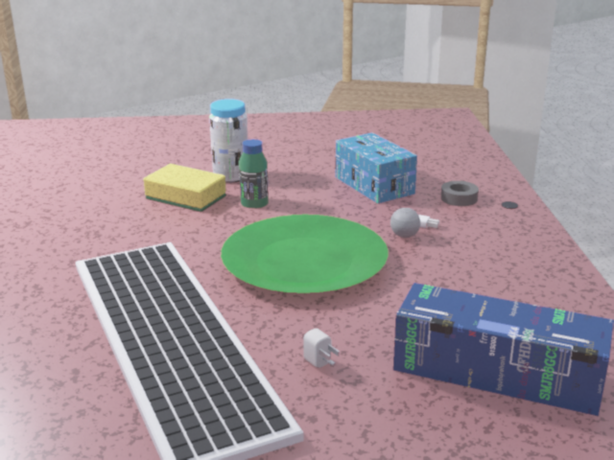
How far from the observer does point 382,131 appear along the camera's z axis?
5.127 ft

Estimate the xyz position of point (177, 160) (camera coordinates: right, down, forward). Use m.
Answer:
(-0.228, -0.122, 1.435)

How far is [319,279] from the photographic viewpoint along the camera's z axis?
1050 mm

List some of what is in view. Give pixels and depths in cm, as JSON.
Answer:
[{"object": "box", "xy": [376, 167], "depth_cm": 124.4}, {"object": "plug", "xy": [318, 348], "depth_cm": 87.2}]

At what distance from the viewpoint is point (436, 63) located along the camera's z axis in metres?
2.623

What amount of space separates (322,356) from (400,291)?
197mm

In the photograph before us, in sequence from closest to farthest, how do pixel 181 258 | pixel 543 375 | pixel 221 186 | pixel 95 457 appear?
pixel 95 457 < pixel 543 375 < pixel 181 258 < pixel 221 186

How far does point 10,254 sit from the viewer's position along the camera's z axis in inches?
44.25

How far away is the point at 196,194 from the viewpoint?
4.038ft

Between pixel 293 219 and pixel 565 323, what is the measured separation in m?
0.463

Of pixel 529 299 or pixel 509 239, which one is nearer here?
pixel 529 299

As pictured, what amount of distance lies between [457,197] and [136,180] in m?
0.523

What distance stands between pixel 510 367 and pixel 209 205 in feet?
1.926

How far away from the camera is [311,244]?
1.136 metres

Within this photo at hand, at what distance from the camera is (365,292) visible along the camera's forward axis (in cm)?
102.7

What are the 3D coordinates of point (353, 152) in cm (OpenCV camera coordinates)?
(7.3, -12.2, 129.2)

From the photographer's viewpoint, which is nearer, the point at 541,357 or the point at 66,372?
the point at 541,357

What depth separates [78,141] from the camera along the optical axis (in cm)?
152.5
